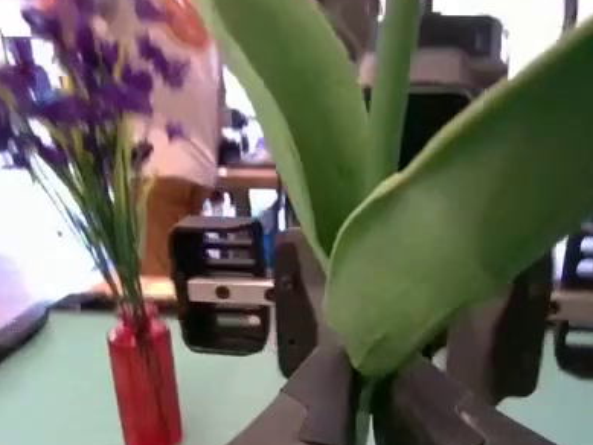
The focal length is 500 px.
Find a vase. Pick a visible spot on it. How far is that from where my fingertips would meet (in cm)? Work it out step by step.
Where the fingertips would meet: pixel (363, 356), depth ~ 11.0 cm
Vase: pixel (141, 349), depth ~ 40.6 cm
Forward = object depth - fingertip depth = 40.6 - 11.0 = 29.6 cm
Right of the fingertips ~ -15.6 cm
Down from the fingertips ~ 4.7 cm
Distance = sqrt(forward**2 + right**2 + down**2) = sqrt(29.6**2 + (-15.6)**2 + 4.7**2) = 33.8 cm
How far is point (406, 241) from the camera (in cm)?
7.6
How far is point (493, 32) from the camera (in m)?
0.210
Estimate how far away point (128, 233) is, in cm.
36.6
